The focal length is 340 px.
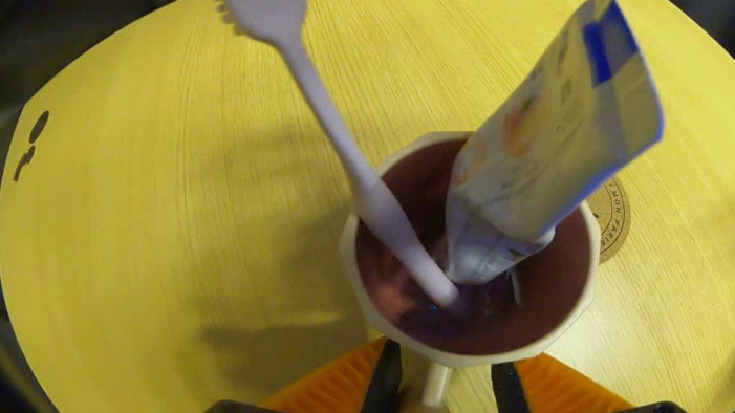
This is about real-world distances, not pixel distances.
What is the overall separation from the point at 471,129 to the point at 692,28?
0.45 meters

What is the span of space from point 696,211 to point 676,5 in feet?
2.10

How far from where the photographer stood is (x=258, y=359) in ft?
0.59

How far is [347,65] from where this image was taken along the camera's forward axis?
0.804ft

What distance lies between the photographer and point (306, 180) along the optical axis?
0.21 m

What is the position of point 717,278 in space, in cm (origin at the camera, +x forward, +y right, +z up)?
(14.9, 26.7, -7.2)

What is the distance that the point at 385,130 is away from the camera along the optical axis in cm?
22.0

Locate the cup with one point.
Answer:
(467, 323)

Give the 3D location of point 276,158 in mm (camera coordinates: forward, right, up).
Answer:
(222, -63, 36)

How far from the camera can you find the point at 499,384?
101 mm

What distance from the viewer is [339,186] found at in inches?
8.29

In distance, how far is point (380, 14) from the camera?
0.871 feet

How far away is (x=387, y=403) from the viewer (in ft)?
0.34

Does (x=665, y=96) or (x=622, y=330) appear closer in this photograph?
(x=622, y=330)

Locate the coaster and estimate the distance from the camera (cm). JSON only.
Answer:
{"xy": [612, 216], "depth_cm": 18.2}

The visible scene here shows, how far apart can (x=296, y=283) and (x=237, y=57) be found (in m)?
0.23

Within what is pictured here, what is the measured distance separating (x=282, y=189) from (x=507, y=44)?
22.6cm

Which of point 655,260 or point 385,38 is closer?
point 655,260
